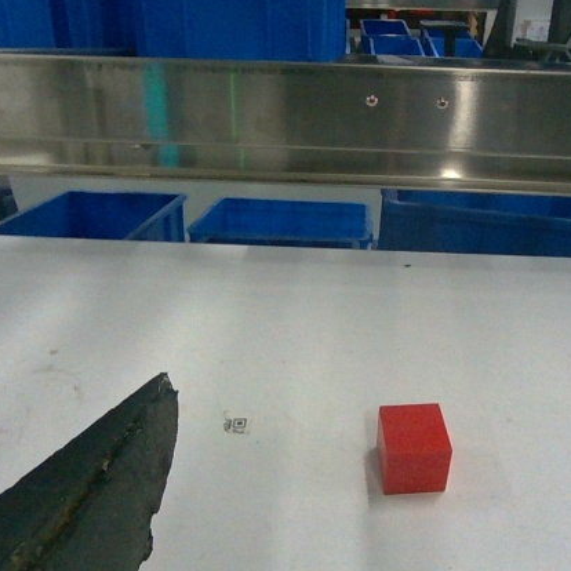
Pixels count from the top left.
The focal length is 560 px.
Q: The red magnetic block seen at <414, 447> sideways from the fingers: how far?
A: 2.0 centimeters to the right.
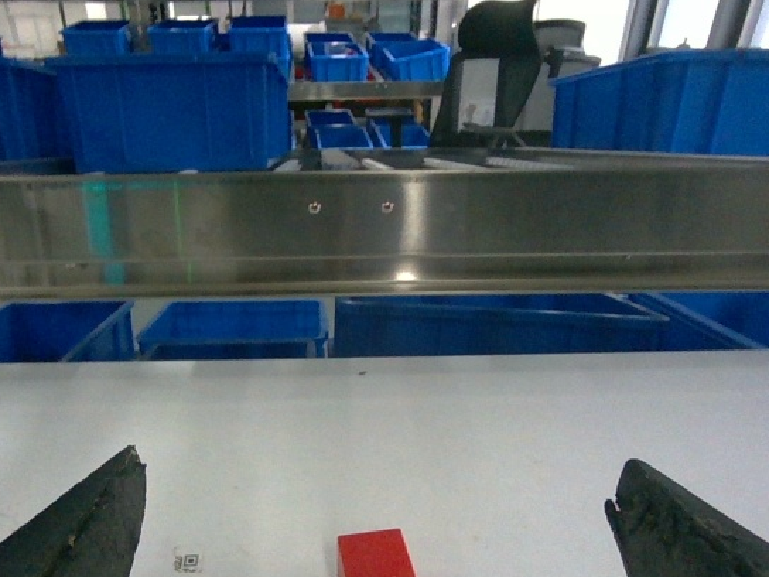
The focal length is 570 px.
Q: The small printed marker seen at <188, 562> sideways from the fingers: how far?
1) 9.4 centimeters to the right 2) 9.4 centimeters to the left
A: 2) 9.4 centimeters to the left
